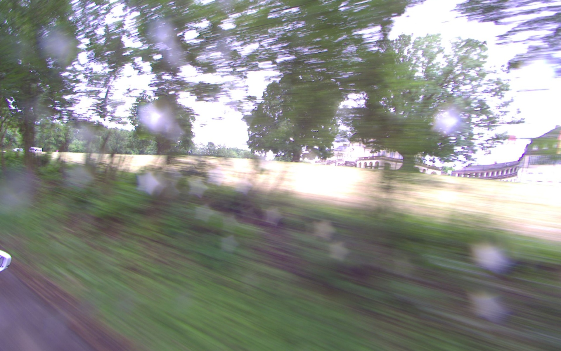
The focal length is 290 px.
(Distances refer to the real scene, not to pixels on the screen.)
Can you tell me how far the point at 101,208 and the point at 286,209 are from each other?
427 cm

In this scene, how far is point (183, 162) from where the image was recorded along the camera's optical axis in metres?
7.66

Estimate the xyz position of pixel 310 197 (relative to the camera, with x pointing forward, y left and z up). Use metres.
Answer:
(10.33, -1.04, -0.50)

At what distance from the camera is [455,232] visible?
17.9ft

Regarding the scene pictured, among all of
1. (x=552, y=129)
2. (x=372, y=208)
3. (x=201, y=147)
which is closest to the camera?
(x=372, y=208)

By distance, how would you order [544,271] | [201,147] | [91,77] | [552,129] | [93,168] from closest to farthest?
[544,271] → [552,129] → [201,147] → [91,77] → [93,168]

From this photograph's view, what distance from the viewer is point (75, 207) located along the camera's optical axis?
7.39m

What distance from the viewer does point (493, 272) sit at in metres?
4.60

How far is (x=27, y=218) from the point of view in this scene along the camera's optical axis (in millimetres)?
6842

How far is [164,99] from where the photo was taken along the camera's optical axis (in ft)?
18.1

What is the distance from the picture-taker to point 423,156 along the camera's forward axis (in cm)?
547

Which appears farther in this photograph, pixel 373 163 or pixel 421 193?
pixel 421 193

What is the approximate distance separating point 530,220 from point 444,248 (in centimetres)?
719

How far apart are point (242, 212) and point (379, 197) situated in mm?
4088

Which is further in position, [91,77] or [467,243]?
[91,77]

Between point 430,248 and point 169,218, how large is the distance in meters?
4.79

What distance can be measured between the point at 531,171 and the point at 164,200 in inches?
246

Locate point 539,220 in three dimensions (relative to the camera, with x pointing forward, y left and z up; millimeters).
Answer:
(9680, -8662, -1206)

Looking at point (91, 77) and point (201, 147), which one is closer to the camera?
point (201, 147)

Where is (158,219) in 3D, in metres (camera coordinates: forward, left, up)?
(5.70, 2.44, -0.69)

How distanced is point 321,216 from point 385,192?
9.27ft

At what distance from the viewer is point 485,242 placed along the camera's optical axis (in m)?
4.99

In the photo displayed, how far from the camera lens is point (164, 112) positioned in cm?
554
